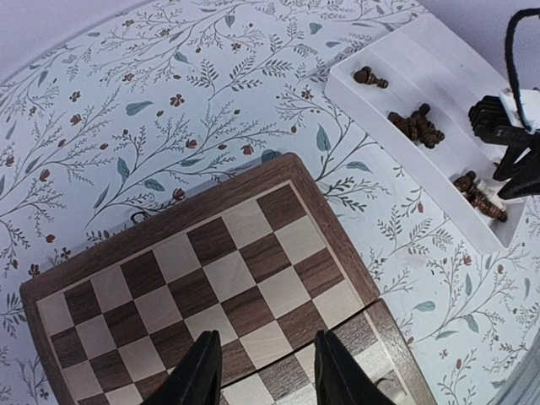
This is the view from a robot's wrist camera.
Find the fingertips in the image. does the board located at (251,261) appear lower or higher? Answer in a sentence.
The board located at (251,261) is higher in the image.
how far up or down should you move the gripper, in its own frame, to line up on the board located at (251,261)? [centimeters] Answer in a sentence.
The up/down offset of the board located at (251,261) from the tool axis, in gripper coordinates, is 4.7 cm down.
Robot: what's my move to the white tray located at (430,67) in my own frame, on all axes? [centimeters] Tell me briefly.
About 22.1 cm right, 10.9 cm up and 30.7 cm forward.
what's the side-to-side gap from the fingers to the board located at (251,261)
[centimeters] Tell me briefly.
About 1.3 cm left, I think.
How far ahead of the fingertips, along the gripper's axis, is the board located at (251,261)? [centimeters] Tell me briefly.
10.9 cm along the approach axis.
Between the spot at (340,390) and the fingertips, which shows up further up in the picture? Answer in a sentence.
In the picture, the fingertips appear further up.
